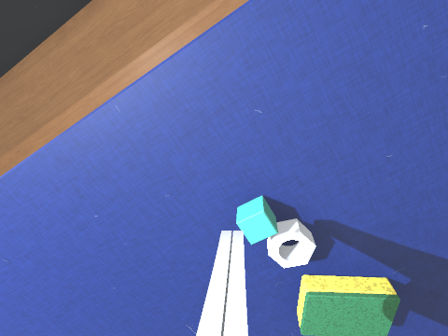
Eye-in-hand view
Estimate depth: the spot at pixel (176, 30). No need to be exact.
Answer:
Its depth is about 81 centimetres.
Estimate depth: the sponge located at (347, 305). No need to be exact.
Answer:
Its depth is about 24 centimetres.
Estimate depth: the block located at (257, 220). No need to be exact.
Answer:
Its depth is about 21 centimetres.
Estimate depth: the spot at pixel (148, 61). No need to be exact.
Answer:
Its depth is about 86 centimetres.
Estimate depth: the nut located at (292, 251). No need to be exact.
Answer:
Its depth is about 24 centimetres.
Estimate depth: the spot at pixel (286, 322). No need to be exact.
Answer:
Its depth is about 30 centimetres.
